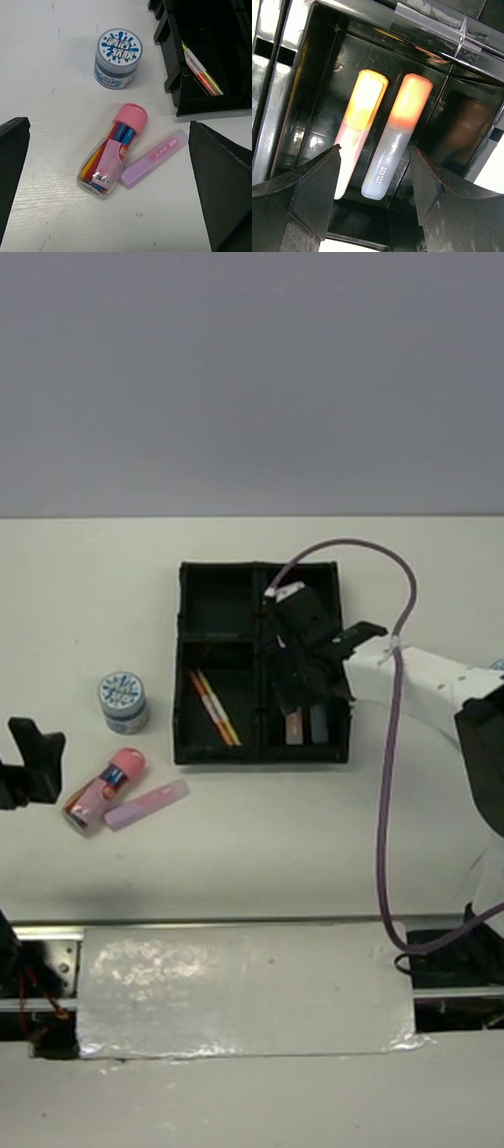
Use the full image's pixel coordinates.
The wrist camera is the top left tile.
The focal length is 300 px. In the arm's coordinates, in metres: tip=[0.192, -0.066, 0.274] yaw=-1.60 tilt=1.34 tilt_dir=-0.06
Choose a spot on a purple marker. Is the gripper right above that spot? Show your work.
Purple marker: pixel (154, 159)
Spot straight below the gripper: (83, 193)
Error right in the picture ≈ 0.093 m
Error up in the picture ≈ 0.046 m
Picture right, in the arm's axes = (cos(yaw), sin(yaw)) = (cos(-1.60), sin(-1.60)) = (-0.029, -1.000)
Picture up, in the arm's axes = (-sin(yaw), cos(yaw)) = (1.000, -0.029)
Move = error right · picture right + error up · picture up = 0.093 · (-0.029, -1.000) + 0.046 · (1.000, -0.029) = (0.043, -0.094) m
New position = tip + move = (0.192, -0.066) + (0.043, -0.094) = (0.235, -0.160) m
Length of the move = √(0.043² + (-0.094)²) = 0.103 m
Lined up (within 0.02 m)? 0.103 ≥ 0.02, so no
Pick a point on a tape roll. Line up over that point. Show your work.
Tape roll: pixel (119, 59)
Spot straight below the gripper: (83, 193)
Error right in the picture ≈ 0.034 m
Error up in the picture ≈ 0.164 m
Picture right, in the arm's axes = (cos(yaw), sin(yaw)) = (cos(-1.60), sin(-1.60)) = (-0.029, -1.000)
Picture up, in the arm's axes = (-sin(yaw), cos(yaw)) = (1.000, -0.029)
Move = error right · picture right + error up · picture up = 0.034 · (-0.029, -1.000) + 0.164 · (1.000, -0.029) = (0.163, -0.039) m
New position = tip + move = (0.192, -0.066) + (0.163, -0.039) = (0.355, -0.105) m
Length of the move = √(0.163² + (-0.039)²) = 0.168 m
Already lined up (within 0.02 m)? 0.168 ≥ 0.02, so no
